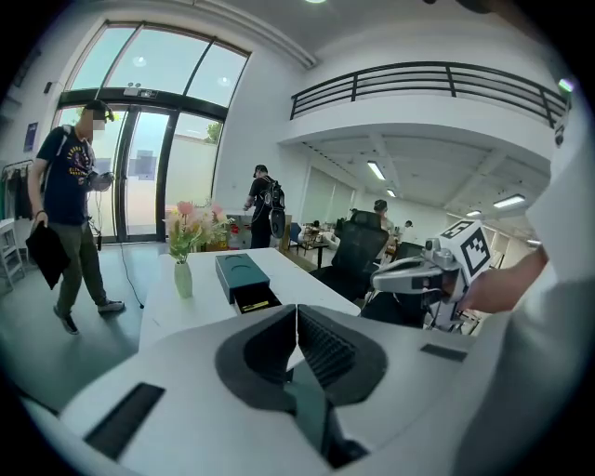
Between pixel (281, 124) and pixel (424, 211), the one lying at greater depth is pixel (424, 211).
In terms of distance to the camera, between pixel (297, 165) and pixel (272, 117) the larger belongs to pixel (297, 165).
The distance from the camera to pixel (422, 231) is 3.89 m.
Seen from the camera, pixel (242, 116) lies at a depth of 2.21 m.
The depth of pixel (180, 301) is 0.36 m.
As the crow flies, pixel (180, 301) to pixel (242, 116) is 3.29 m.
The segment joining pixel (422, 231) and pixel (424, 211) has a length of 0.71 m.
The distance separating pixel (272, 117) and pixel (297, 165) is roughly 1.32 m.
